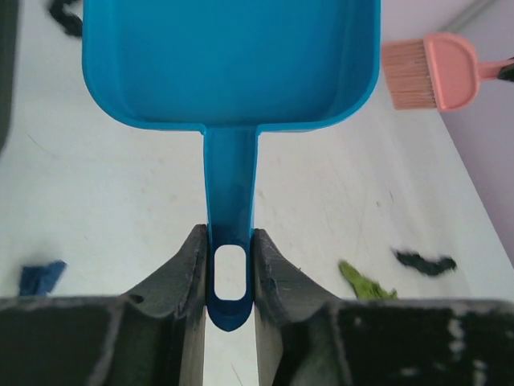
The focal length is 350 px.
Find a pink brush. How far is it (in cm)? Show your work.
Position in the image: (434, 70)
Endpoints: (450, 34), (450, 110)
Size in the image = 110 - 34 = 76 px
Actual size: about 9.8 cm
Distance from the camera = focal length * actual size / size in the image = 350 * 9.8 / 76 = 45.1 cm
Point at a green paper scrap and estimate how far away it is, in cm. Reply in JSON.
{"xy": [368, 289], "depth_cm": 47.6}
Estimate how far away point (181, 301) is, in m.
0.07
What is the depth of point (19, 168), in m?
0.33
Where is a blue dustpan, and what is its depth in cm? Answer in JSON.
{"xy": [233, 70], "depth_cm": 14.1}
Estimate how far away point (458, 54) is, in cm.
40.8
